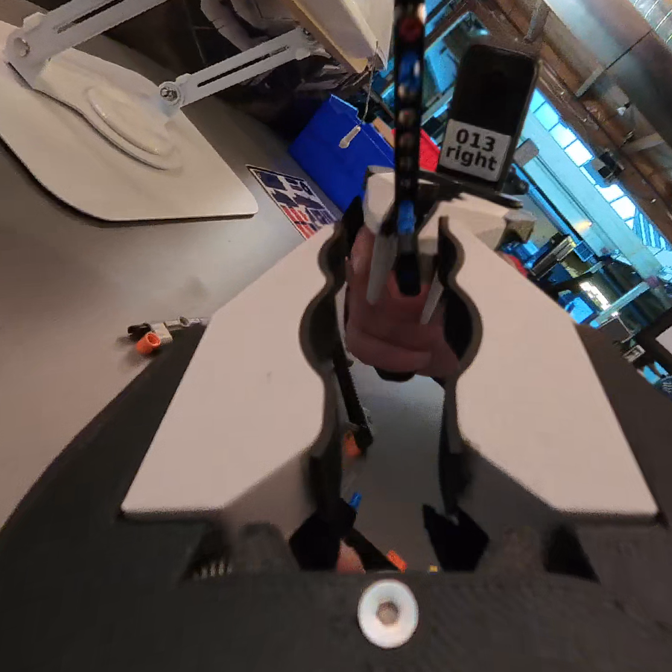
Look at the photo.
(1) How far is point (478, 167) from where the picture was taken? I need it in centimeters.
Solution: around 28.2 cm
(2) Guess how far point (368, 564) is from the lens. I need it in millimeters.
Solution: around 256 mm
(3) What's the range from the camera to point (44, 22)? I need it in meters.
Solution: around 0.271 m
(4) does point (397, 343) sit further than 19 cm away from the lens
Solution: yes
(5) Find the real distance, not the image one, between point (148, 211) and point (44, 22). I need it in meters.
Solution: around 0.114 m
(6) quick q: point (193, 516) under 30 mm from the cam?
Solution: no
